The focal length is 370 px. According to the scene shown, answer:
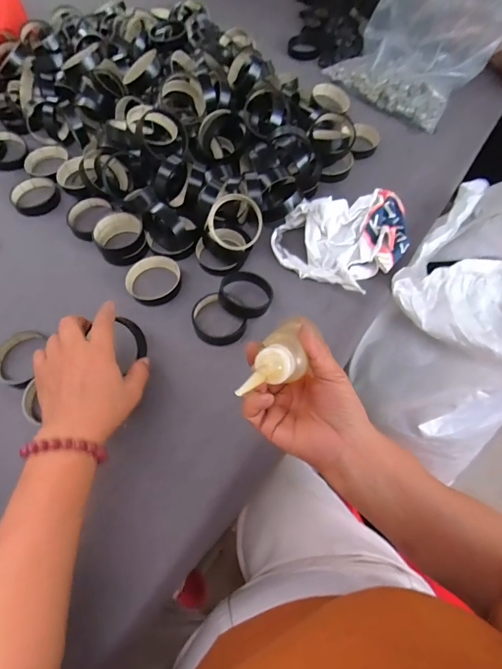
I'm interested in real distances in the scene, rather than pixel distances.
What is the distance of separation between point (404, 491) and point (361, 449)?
0.051m

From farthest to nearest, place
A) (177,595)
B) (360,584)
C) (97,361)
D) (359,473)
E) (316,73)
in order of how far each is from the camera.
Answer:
(177,595)
(316,73)
(360,584)
(97,361)
(359,473)

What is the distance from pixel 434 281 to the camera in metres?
0.476

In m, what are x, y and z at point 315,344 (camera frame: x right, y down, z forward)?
(0.054, 0.009, 0.308)

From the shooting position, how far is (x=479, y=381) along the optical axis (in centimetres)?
49.1

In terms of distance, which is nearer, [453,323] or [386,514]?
[386,514]

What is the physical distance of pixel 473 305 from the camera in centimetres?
49.1

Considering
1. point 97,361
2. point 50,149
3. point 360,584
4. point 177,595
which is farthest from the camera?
point 177,595

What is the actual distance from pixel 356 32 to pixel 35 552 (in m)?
0.983

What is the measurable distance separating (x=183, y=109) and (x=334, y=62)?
1.208 feet

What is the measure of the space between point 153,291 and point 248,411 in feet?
0.796

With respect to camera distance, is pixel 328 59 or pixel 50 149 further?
pixel 328 59

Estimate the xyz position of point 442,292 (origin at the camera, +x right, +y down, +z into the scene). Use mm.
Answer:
(249, -55, 479)

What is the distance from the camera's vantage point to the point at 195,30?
0.650m

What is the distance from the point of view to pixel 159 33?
0.642m

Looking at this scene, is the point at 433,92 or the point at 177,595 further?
the point at 177,595

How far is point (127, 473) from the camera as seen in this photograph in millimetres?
400

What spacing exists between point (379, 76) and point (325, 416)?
2.199 feet

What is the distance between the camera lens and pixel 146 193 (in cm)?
51.6

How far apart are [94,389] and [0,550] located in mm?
132

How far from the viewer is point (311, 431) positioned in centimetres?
31.0

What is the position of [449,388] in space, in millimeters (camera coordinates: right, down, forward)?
(279, 76, 520)

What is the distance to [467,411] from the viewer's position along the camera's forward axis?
0.541 metres
